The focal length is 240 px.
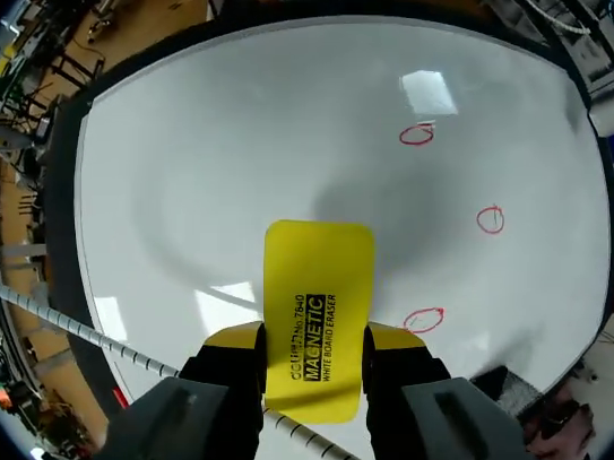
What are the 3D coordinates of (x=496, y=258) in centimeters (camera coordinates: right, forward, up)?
(18.2, 17.5, -2.9)

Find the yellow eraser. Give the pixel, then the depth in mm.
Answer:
(318, 275), 94 mm

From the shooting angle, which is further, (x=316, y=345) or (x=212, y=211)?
(x=212, y=211)

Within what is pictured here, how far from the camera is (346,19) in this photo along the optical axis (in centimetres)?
17.8

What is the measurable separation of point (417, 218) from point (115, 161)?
30.0 centimetres

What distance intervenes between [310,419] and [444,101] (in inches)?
10.58

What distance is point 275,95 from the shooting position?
0.181 metres

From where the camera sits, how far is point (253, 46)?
181mm

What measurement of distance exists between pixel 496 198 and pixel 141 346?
0.387 meters

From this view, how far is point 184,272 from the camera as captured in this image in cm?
18.2

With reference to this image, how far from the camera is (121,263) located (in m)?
0.184

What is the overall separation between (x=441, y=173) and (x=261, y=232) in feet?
0.518

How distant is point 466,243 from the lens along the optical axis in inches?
6.94

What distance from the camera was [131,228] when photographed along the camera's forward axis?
18.4 cm

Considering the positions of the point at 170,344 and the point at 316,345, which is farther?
the point at 170,344

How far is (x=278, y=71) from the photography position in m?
0.181

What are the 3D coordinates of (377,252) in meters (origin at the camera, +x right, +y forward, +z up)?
(0.054, 0.179, -0.018)
